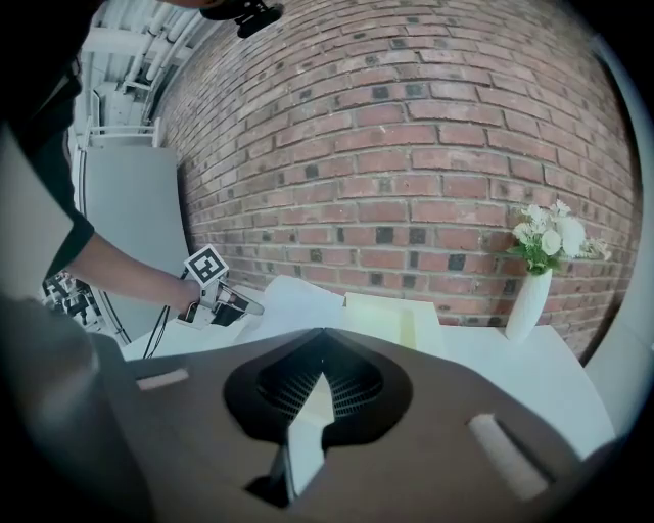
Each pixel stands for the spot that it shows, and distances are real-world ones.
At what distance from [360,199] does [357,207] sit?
0.02m

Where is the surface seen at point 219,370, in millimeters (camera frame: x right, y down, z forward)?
(-42, 45, 45)

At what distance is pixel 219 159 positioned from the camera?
510 mm

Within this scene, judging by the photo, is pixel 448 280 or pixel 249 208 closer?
pixel 448 280

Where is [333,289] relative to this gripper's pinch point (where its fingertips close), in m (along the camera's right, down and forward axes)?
(0.028, 0.049, 0.365)

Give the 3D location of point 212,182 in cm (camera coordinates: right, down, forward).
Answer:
(-51.7, -33.5, 56.4)

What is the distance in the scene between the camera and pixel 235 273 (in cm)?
66.4

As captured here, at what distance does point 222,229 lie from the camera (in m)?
0.61

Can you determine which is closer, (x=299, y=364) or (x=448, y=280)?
(x=299, y=364)

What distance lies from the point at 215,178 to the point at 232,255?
357mm

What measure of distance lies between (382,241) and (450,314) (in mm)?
283

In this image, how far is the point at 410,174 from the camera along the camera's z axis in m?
0.30

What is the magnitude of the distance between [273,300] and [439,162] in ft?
1.66

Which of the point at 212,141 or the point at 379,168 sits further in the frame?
the point at 212,141

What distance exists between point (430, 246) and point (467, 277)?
0.428 feet

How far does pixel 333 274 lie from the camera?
1.490 ft

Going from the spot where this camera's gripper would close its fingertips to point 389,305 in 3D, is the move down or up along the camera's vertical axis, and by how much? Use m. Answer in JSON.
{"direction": "down", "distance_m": 0.083}

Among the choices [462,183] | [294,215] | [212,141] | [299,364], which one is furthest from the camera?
[212,141]

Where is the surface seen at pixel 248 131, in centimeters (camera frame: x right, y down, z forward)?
(-27.2, -43.8, 41.8)

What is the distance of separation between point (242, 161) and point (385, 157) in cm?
47.8

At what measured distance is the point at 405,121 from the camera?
0.26 meters

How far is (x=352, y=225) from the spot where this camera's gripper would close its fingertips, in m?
0.32

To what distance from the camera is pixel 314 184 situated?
39.4 cm

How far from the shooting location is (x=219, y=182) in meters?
0.54

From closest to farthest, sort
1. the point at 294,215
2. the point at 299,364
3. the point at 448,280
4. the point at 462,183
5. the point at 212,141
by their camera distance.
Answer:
the point at 299,364, the point at 462,183, the point at 448,280, the point at 294,215, the point at 212,141

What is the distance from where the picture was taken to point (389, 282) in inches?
15.49

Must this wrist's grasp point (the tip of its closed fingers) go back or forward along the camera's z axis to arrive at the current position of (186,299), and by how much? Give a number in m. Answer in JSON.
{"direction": "forward", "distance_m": 0.121}
